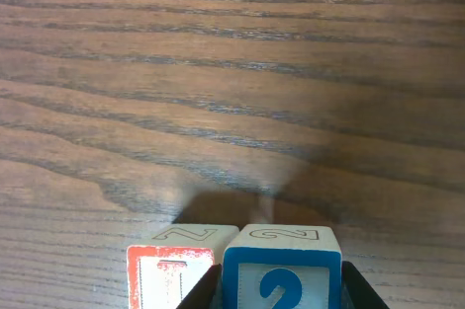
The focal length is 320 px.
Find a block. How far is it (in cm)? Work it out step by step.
Location: (283, 258)
Endpoints: (223, 287), (339, 287)
Span in the image = 339 - 223 = 116 px
Real span ~ 2.9 cm
Distance from the camera = focal length * real span / span in the image = 320 * 2.9 / 116 = 8.0 cm
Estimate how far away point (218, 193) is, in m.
0.128
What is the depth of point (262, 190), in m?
0.125
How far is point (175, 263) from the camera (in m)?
0.100
